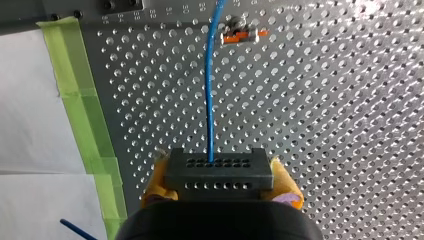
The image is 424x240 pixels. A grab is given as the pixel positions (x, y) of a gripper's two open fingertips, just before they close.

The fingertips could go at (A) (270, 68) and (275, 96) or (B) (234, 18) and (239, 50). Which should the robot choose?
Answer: B

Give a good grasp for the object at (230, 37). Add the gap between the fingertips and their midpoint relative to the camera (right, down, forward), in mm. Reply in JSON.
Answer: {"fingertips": [[236, 12], [240, 53]], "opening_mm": 30, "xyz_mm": [20, -75, 238]}

